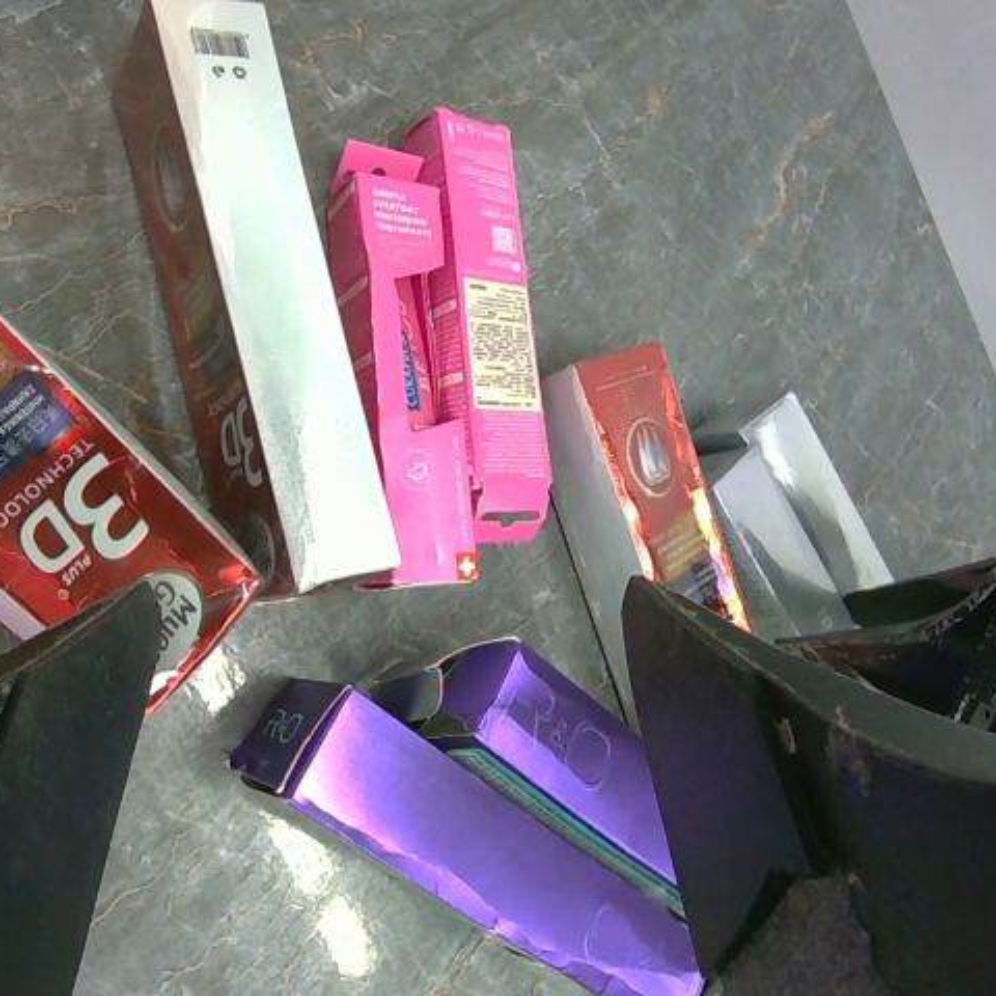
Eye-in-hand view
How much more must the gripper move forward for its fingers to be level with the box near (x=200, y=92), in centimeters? In the pointing direction, the distance still to close between the jaws and the box near (x=200, y=92) is 17.8 centimeters.
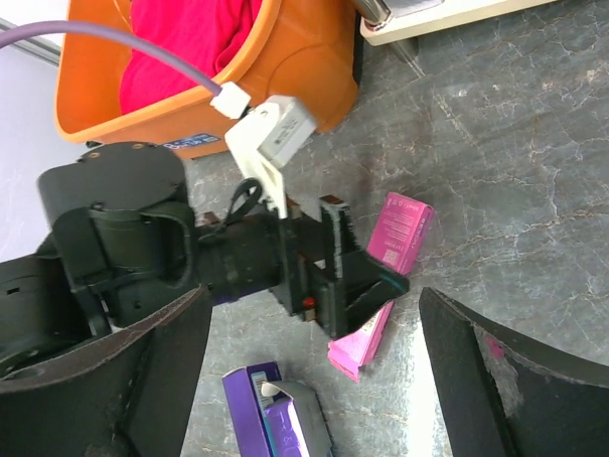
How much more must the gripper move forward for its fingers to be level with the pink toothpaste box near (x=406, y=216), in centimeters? In the pointing direction, the distance still to close between the jaws and the pink toothpaste box near (x=406, y=216) is 16.3 centimeters.
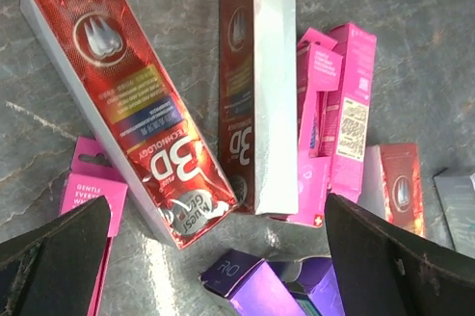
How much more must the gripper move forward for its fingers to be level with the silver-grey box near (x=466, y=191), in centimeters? In the pointing direction, the distance still to close between the jaws and the silver-grey box near (x=466, y=191) is 15.7 centimeters.
